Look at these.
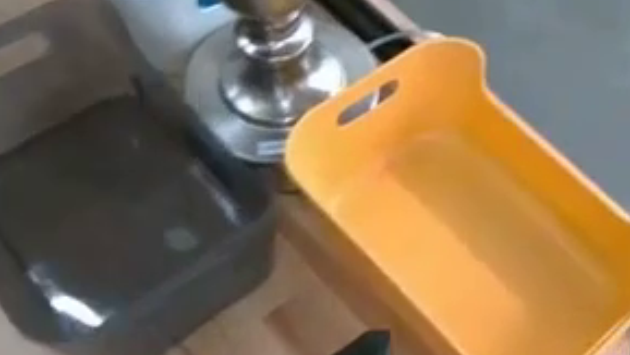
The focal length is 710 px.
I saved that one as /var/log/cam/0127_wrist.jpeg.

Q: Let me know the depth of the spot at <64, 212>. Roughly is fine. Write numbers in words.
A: Four hundred seventy-five millimetres.
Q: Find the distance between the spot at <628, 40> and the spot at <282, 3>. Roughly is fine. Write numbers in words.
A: One thousand five hundred thirty-one millimetres.
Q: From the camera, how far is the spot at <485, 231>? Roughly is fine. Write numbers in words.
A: Four hundred forty-two millimetres.
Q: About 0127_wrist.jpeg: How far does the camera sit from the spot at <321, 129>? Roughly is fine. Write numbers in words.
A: Four hundred fourteen millimetres.
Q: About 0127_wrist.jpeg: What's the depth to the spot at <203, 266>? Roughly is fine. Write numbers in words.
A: Three hundred sixty-five millimetres.
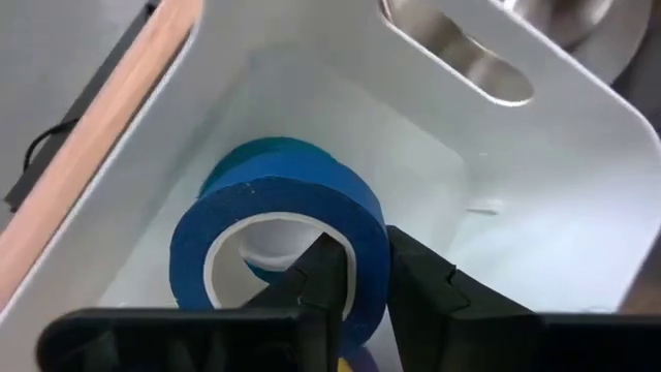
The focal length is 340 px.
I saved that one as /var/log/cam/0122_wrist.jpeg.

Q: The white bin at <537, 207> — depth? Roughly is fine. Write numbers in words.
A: One hundred twenty-eight millimetres.
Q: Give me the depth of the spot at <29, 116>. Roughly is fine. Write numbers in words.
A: Nine hundred sixteen millimetres.
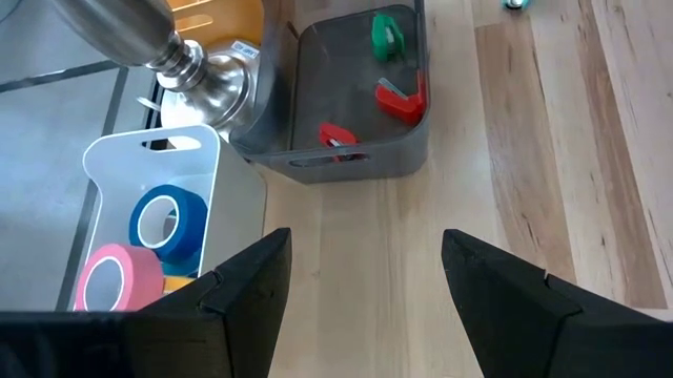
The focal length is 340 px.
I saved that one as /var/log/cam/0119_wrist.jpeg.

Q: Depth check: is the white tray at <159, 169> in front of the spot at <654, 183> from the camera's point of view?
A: No.
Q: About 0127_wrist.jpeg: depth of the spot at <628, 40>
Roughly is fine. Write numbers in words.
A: One thousand six hundred seventy-nine millimetres.
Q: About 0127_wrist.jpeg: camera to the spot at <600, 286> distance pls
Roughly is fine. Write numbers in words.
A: Four hundred twelve millimetres.
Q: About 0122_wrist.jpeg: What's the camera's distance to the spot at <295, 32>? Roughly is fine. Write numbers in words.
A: One hundred thirty-eight millimetres.
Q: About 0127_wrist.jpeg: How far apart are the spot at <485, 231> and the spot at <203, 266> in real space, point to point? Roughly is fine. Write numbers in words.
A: One hundred eighty millimetres.
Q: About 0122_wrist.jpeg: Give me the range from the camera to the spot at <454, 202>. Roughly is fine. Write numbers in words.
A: One hundred sixty-six millimetres.
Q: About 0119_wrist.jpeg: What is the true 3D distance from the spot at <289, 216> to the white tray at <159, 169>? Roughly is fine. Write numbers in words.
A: One hundred thirty-six millimetres.
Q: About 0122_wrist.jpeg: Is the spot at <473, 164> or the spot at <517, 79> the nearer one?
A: The spot at <517, 79>.
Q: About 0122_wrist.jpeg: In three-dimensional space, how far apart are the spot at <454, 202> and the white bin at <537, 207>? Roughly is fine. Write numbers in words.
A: Forty-two millimetres.
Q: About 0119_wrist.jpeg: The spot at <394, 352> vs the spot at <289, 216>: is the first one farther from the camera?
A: No.
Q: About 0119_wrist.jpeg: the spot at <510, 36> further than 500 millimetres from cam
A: No.
